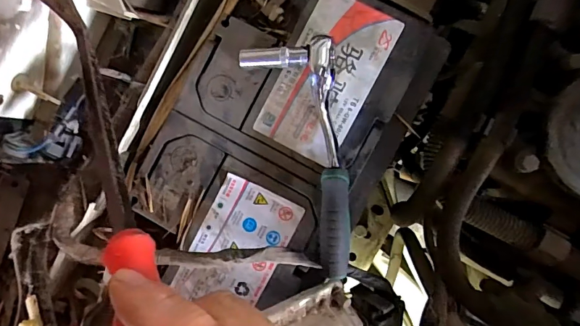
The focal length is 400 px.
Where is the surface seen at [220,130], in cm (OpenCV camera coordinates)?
(-4.9, -2.3, 28.3)

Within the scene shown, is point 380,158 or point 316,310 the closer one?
point 316,310

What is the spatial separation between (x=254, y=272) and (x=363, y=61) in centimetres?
16.3

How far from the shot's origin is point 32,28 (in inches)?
11.34

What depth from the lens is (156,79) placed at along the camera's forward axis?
11.27 inches

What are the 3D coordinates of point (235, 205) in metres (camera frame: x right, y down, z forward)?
(-0.038, 0.030, 0.282)

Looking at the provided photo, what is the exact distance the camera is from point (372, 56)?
273 mm

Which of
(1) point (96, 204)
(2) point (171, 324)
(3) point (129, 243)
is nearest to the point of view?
(2) point (171, 324)

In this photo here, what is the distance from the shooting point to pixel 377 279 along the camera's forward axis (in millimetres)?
276

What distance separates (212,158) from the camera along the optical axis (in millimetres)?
285

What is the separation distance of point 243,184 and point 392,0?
203 millimetres

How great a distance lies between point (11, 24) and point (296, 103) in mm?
202

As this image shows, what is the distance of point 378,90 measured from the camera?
27.2cm

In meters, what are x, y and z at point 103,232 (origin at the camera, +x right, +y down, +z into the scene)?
(-0.145, 0.054, 0.313)

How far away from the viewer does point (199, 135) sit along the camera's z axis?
285mm

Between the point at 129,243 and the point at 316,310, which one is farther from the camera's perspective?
the point at 316,310

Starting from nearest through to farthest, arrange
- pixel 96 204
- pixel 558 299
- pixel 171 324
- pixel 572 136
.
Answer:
1. pixel 171 324
2. pixel 572 136
3. pixel 96 204
4. pixel 558 299

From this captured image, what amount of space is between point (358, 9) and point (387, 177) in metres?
0.221

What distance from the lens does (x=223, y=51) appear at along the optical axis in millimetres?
284

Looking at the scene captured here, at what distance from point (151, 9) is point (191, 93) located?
75 mm

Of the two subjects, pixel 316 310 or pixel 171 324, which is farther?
pixel 316 310

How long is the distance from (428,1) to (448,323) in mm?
257

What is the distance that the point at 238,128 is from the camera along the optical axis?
282 millimetres
